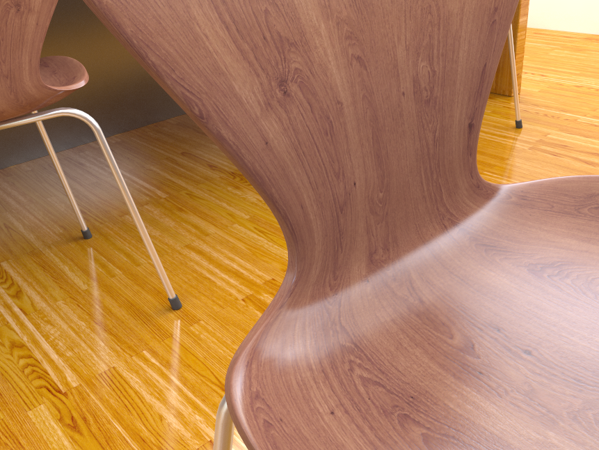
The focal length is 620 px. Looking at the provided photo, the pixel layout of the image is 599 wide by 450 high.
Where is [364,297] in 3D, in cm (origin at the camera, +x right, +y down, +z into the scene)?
(4, 5, 39)

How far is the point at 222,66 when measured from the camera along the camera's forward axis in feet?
1.00

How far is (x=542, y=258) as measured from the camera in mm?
438

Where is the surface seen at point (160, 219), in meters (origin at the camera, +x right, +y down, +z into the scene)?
(-0.31, -0.01, 1.36)

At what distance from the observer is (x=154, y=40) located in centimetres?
28

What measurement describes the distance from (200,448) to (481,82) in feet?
1.88

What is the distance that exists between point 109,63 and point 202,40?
5.35 ft

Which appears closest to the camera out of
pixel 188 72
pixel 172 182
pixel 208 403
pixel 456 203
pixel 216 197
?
pixel 188 72

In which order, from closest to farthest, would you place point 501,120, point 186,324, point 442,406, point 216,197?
point 442,406 < point 186,324 < point 216,197 < point 501,120

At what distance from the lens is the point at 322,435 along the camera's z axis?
0.29m

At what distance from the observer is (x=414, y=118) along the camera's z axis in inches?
16.1

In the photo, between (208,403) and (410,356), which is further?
(208,403)

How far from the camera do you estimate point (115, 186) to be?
5.03 ft

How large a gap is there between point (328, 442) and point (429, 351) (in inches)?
3.9

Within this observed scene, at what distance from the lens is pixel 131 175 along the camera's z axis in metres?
1.58

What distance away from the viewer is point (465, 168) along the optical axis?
45cm

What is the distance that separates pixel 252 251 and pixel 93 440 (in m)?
0.50

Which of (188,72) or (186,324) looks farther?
(186,324)

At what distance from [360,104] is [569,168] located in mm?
1227

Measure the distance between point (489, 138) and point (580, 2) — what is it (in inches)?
54.4

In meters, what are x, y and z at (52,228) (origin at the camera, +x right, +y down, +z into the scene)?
(-0.54, 0.01, 1.35)

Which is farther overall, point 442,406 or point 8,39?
point 8,39

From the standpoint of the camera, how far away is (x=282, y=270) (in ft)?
3.73
